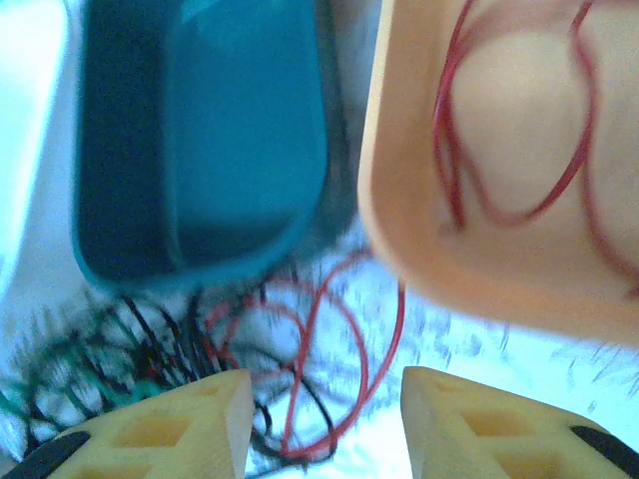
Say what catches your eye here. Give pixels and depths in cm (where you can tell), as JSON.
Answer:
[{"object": "red strand", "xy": [449, 150]}, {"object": "orange tray", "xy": [519, 259], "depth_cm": 17.8}, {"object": "teal tray", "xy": [240, 130], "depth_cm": 26.5}]

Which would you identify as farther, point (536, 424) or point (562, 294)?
point (562, 294)

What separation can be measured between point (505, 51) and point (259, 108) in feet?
0.495

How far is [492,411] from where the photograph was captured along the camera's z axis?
0.072 m

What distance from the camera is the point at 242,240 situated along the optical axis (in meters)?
0.249

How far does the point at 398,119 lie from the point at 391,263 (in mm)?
69

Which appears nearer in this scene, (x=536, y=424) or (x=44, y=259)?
(x=536, y=424)

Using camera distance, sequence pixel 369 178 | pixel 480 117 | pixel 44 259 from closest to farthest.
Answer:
pixel 369 178 → pixel 480 117 → pixel 44 259

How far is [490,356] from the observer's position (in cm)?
18.0

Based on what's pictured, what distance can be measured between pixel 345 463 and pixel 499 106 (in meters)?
0.198

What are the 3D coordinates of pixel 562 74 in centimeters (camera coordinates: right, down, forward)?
(11.4, -7.8, 18.3)

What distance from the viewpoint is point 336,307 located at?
21.7 cm

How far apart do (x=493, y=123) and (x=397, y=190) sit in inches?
2.59

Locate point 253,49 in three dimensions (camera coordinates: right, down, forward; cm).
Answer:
(-4.9, -13.4, 27.3)

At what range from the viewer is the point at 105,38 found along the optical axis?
26.3 cm

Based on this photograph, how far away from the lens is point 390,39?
6.25 inches

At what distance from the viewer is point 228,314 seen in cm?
24.7

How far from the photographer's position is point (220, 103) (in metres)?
0.278
